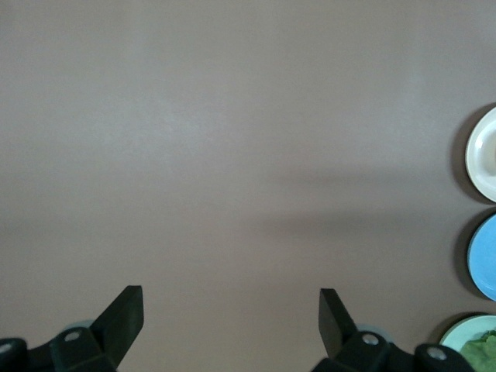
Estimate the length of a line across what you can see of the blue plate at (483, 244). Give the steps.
True size ≈ 13.2 cm
Edge pixels: (482, 224), (482, 291)
Size in pixels = 291 - 224 = 67 px
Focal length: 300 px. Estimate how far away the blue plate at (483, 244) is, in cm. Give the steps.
Distance = focal length × true size / size in pixels = 300 × 13.2 / 67 = 59.1 cm
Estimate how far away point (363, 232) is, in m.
0.589
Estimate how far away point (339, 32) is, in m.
0.549
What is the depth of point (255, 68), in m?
0.555
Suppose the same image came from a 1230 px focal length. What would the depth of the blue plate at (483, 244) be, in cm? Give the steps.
Distance = focal length × true size / size in pixels = 1230 × 13.2 / 67 = 242.3 cm
